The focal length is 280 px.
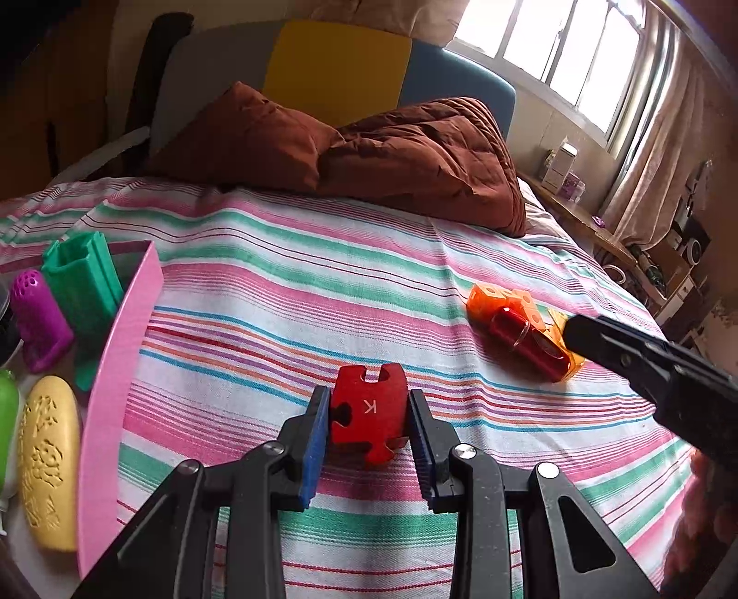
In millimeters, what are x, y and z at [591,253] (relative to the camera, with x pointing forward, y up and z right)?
(757, 245, 811)

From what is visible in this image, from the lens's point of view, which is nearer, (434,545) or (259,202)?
(434,545)

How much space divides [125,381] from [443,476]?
130 millimetres

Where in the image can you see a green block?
(82, 281)

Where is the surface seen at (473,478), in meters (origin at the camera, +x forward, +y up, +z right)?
(0.064, -0.043, 0.029)

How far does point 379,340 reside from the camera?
0.159m

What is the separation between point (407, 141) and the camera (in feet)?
0.877

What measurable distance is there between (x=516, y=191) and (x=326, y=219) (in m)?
0.300

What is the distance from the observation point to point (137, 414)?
0.286ft

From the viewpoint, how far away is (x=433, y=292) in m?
0.204

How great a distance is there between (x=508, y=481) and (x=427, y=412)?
4.2cm

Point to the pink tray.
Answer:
(116, 383)

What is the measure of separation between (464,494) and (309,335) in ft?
0.357

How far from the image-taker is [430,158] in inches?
10.31

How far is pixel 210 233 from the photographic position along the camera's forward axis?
17.7 cm

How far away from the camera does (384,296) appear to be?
0.606 feet

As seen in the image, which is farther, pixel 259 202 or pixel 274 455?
pixel 259 202

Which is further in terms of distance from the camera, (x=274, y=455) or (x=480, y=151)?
(x=480, y=151)

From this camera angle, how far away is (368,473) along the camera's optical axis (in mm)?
106
